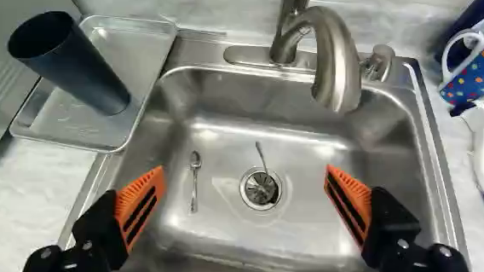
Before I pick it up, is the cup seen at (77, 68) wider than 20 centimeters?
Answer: No.
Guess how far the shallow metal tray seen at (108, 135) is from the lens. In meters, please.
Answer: 0.381 meters.
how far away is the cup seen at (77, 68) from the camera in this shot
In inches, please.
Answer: 11.3 inches.
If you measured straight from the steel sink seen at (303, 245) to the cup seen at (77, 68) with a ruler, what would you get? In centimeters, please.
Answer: Roughly 56.9 centimeters in a straight line.
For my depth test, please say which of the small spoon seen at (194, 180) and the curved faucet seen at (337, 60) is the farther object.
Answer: The small spoon, by depth.
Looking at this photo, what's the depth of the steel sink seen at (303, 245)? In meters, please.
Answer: Roughly 0.490 meters.
